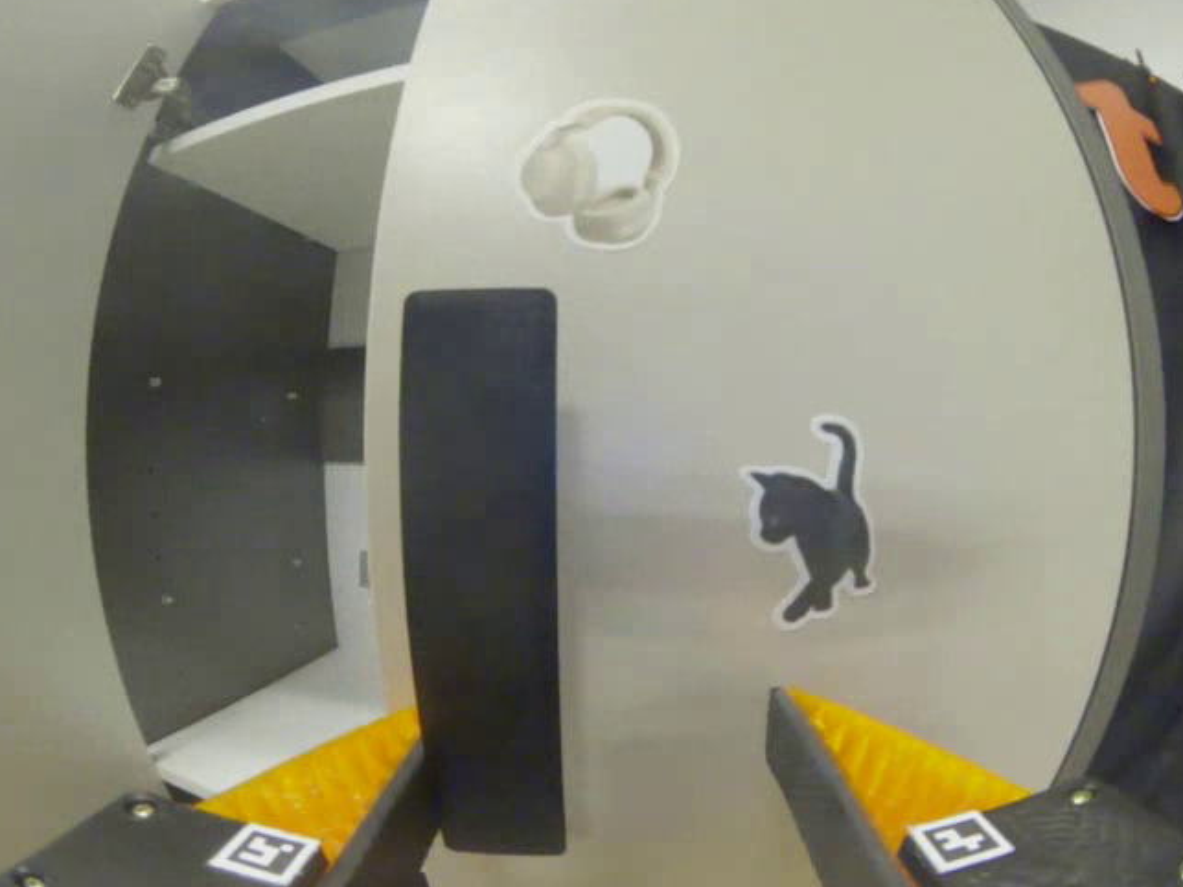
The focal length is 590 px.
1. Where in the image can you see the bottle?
I can't answer that: there isn't a bottle in the photo.
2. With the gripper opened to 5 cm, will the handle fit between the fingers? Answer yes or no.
yes
